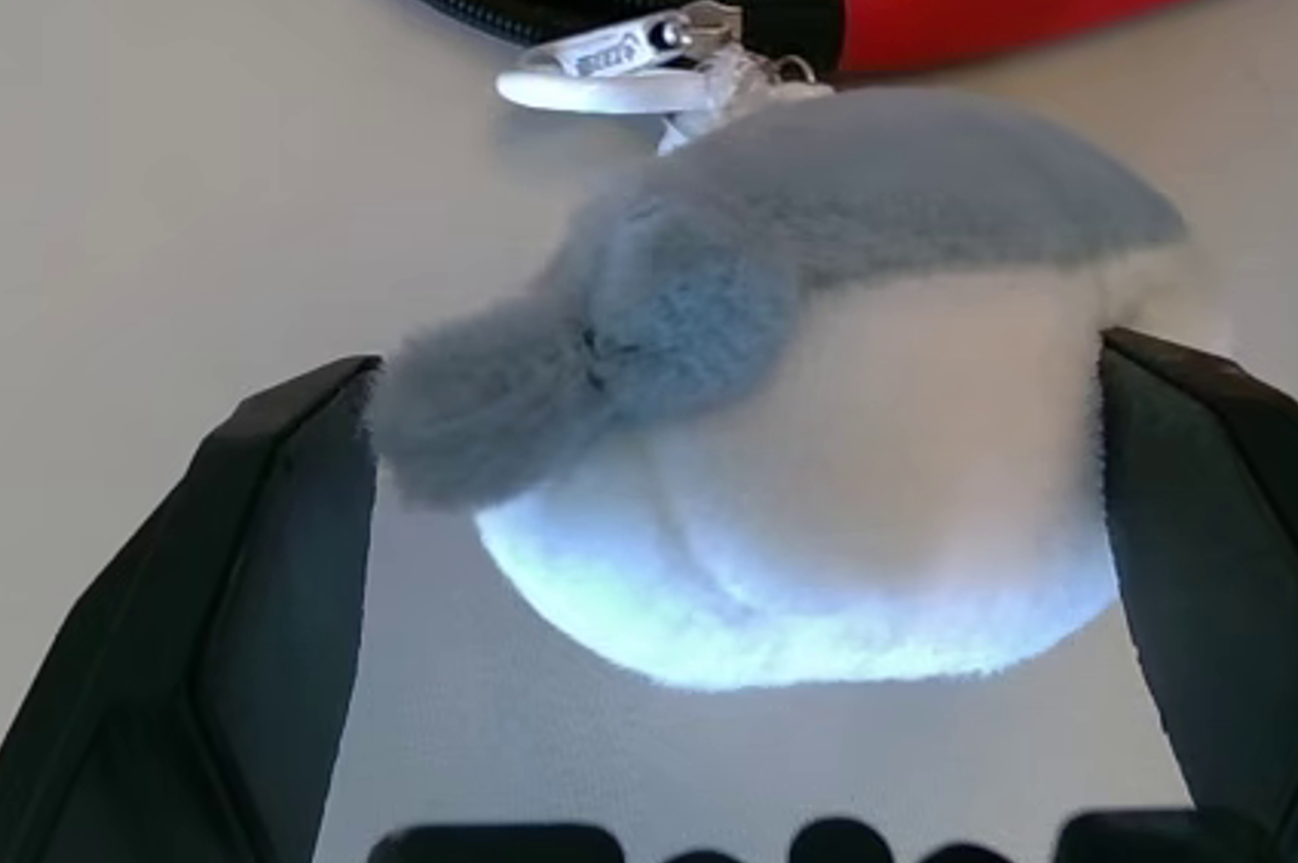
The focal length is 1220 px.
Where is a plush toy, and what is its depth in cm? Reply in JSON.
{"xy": [776, 433], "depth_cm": 11.4}
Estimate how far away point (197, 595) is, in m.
0.083
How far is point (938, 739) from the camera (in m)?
0.160
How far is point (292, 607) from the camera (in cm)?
9.5
